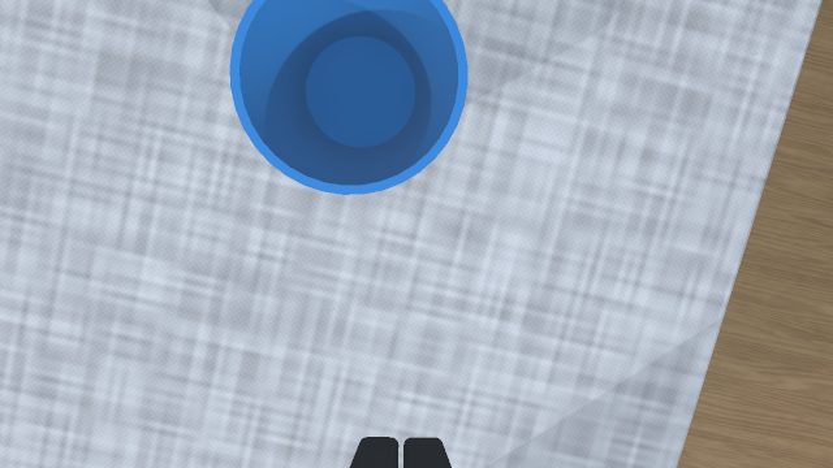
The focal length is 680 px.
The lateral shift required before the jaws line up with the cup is 0.9 in to the left.
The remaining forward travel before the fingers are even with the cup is 6.6 in.
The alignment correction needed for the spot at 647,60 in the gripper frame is 4.1 in to the right and 3.8 in up.
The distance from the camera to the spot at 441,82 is 9.2 in.
